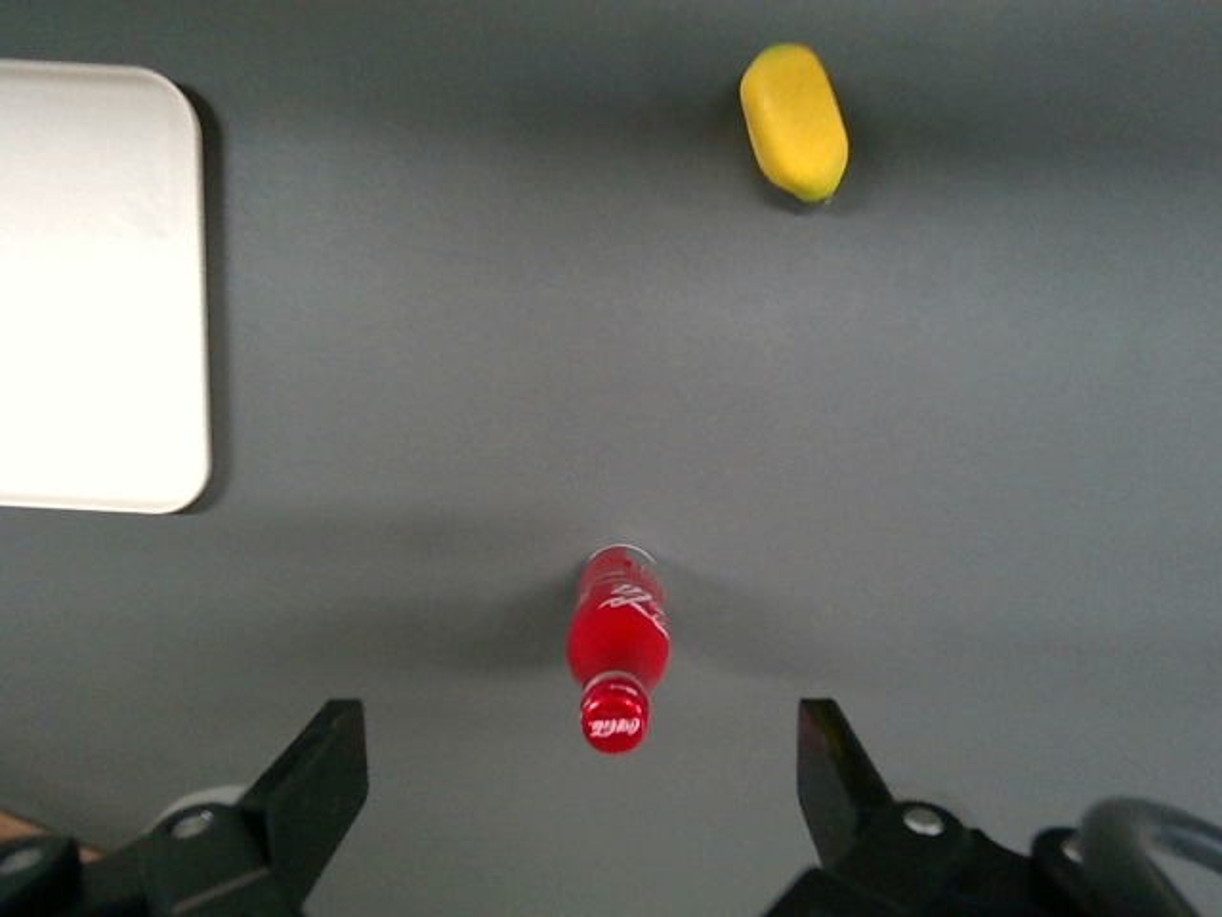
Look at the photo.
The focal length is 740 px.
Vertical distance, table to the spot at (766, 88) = 4 cm
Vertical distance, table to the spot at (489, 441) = 0 cm
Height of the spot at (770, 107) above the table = 4 cm
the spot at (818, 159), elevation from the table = 4 cm
